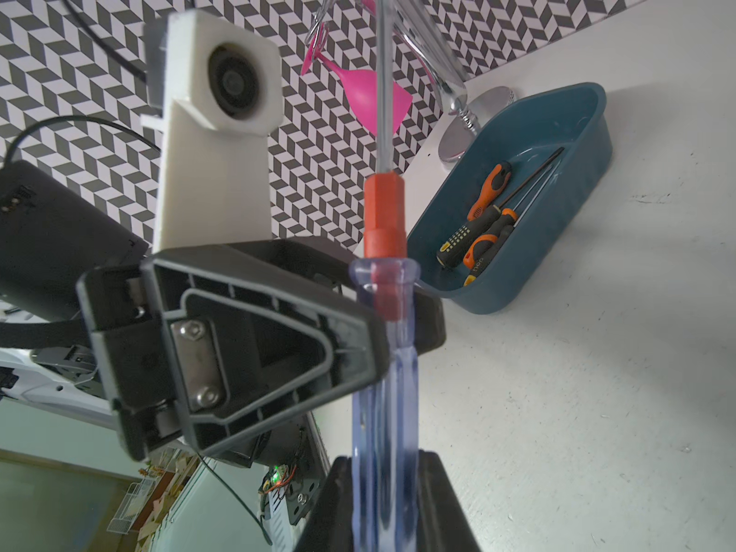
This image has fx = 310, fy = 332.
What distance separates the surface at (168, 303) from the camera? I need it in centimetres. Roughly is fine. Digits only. 10
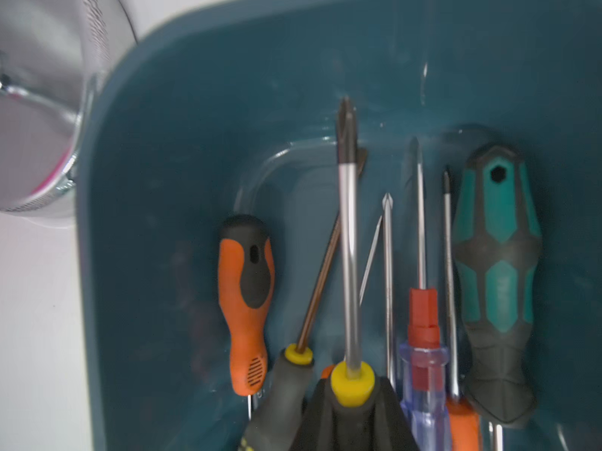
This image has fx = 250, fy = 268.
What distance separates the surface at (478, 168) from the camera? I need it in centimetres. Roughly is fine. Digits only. 9
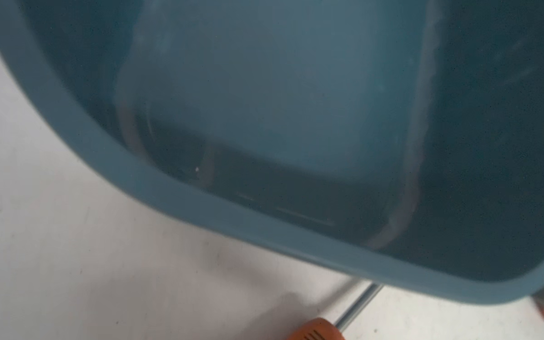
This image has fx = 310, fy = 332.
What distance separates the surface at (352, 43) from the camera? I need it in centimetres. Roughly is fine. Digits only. 17
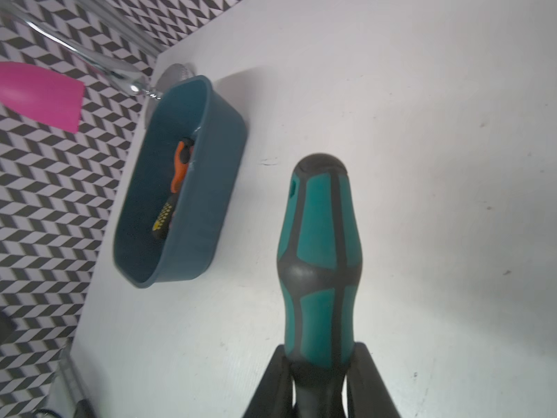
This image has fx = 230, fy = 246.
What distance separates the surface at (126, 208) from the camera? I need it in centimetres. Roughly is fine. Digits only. 38
